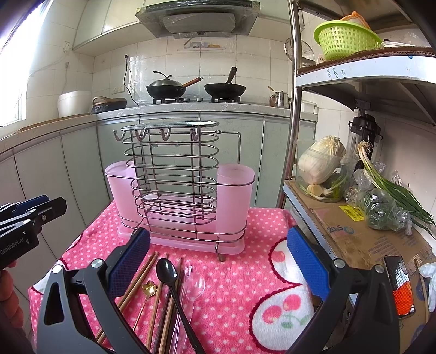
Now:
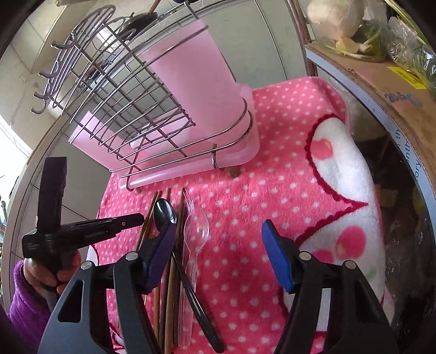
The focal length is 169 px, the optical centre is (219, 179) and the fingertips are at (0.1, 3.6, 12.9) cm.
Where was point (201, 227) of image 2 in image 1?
[196, 286]
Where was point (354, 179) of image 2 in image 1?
[295, 273]
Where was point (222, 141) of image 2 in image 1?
[223, 238]
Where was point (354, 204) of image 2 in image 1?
[294, 284]
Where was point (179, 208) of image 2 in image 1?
[178, 269]
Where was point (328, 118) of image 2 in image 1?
[286, 240]
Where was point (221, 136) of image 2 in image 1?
[225, 235]
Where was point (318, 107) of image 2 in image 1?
[281, 231]
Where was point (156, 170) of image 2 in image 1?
[164, 237]
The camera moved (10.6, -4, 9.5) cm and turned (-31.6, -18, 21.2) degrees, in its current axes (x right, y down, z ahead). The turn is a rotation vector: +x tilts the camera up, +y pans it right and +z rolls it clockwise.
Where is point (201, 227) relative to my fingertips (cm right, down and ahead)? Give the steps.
Same point in image 1: (196, 286)
Lens distortion: noticeable, but triangulation still works here
With the camera's turn undone = (196, 286) rotated by (31.6, 18, -21.2) degrees = (268, 175)
Shift in x = 268 - 201 = 67 px
Pixels from centre = 268 - 219 = 49 px
Depth = (focal length * move right - pixels from centre * move ahead) / shift = (169 * 10.6 - 49 * 9.5) / 67 = (1791.4 - 465.5) / 67 = 1325.9 / 67 = 19.8 cm
Right of the camera ≈ -2.1 cm
Down from the camera ≈ 5.8 cm
From the fingertips = (right, down, depth) - fingertips = (-2.1, 5.8, 19.8) - (0.1, 3.6, 12.9) = (-2.2, 2.2, 6.9) cm
Between the fingers? no
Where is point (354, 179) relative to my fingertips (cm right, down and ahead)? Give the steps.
Same point in image 1: (295, 273)
Lens distortion: too large to triangulate
Estimated depth ≈ 12.7 cm
Right of the camera ≈ 13.5 cm
Down from the camera ≈ 0.0 cm
From the fingertips = (right, down, depth) - fingertips = (13.5, 0.0, 12.7) - (0.1, 3.6, 12.9) = (13.4, -3.6, -0.2) cm
Between the fingers? no
